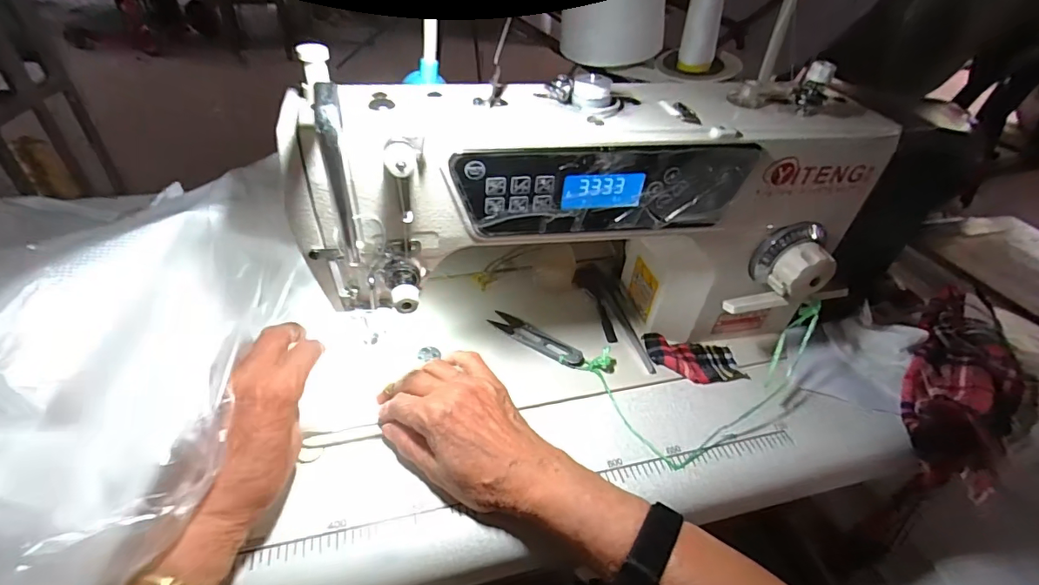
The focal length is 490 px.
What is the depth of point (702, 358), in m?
0.44
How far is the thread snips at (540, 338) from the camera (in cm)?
45.6
